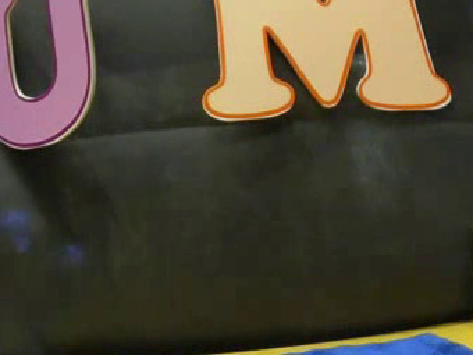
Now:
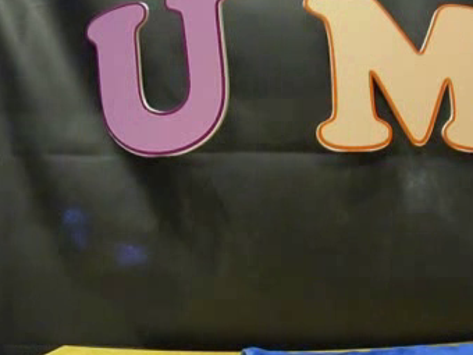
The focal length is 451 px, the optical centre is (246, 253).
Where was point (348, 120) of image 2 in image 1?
[240, 83]
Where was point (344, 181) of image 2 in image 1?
[243, 155]
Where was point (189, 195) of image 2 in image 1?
[72, 187]
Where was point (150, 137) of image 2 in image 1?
[25, 126]
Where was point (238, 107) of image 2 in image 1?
[114, 82]
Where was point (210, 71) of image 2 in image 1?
[75, 44]
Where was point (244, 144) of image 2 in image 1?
[125, 123]
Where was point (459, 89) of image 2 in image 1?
[375, 41]
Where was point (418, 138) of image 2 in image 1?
[327, 99]
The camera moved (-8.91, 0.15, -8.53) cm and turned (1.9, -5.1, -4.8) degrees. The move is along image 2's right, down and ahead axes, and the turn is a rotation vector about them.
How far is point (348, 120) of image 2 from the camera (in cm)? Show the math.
Match in image 1: (240, 83)
Lens distortion: too large to triangulate
Depth ~ 63.1 cm
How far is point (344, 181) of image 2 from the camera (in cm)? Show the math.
Match in image 1: (243, 155)
Lens distortion: too large to triangulate
Depth ~ 65.1 cm
